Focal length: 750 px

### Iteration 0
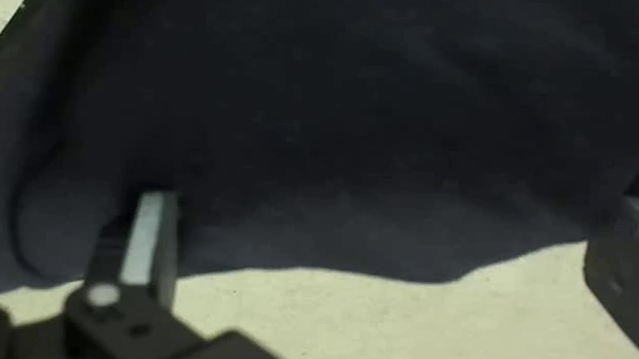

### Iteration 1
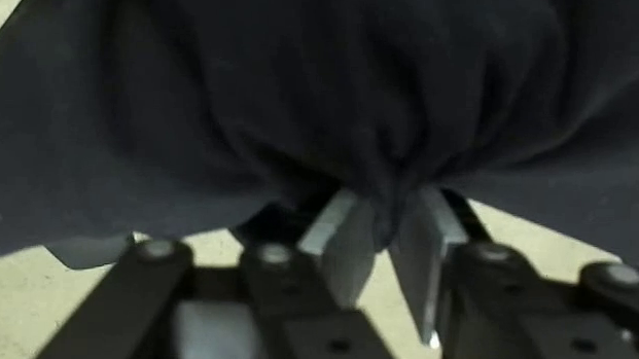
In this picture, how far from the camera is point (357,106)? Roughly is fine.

16 cm.

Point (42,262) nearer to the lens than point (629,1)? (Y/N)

N

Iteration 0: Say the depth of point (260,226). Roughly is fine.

The depth is 15 cm.

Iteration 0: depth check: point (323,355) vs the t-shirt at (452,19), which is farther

I think point (323,355).

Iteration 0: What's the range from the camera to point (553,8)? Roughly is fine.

It's roughly 16 cm from the lens.

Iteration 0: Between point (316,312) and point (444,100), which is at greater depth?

Point (316,312) sits farther back.

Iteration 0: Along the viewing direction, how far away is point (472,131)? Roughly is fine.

It's 16 cm away.

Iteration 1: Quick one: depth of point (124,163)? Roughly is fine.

Close to 17 cm.

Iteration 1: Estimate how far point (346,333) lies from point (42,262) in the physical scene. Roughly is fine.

That's roughly 169 cm.

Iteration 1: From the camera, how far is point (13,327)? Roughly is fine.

It's about 179 cm away.

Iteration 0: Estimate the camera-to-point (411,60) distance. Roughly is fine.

Roughly 16 cm.

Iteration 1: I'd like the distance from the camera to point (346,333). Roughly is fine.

Point (346,333) sits about 10 cm away.

